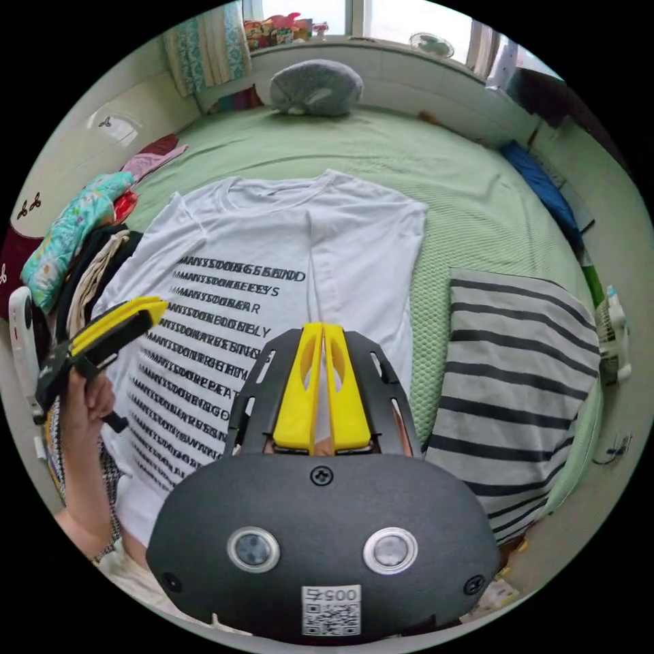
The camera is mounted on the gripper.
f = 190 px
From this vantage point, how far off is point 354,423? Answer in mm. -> 64 millimeters
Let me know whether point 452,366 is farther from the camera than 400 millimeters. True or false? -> False
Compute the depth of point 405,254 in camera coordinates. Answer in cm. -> 24.9 centimeters
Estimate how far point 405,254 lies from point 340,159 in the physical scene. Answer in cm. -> 35.3 centimeters
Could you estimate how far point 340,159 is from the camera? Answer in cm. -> 36.7 centimeters
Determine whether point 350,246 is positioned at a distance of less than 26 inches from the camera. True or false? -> True
